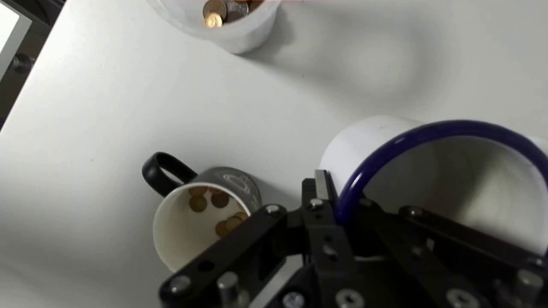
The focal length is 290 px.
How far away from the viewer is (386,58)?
31.2cm

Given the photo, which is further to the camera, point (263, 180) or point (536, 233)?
point (263, 180)

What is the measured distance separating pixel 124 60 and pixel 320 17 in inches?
8.63

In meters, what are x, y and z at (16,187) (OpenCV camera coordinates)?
(-0.301, 0.040, 0.348)

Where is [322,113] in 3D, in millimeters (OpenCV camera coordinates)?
(58, -44, 322)

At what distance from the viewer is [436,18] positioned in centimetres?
30.6

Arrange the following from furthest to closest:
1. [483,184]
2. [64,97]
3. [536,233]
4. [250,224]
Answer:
1. [64,97]
2. [483,184]
3. [536,233]
4. [250,224]

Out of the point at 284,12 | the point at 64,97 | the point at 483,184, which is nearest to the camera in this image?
the point at 483,184

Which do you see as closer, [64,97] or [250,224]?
[250,224]

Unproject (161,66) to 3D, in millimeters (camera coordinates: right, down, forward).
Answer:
(-120, -96, 323)

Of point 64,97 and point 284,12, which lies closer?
point 284,12

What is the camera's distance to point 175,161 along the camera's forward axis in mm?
300

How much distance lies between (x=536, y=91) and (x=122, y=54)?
1.468 ft

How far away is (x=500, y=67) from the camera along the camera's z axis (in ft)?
1.013

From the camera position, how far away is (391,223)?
0.109m

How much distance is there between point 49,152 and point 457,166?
15.91 inches

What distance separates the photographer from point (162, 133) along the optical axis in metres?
0.332

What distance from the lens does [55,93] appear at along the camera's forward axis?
333 millimetres

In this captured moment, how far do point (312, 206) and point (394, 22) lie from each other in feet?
0.876

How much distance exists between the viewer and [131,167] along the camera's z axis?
33.8 centimetres

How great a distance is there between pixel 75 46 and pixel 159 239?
0.239 meters

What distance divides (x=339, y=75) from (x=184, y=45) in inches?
6.76

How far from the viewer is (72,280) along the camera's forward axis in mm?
358
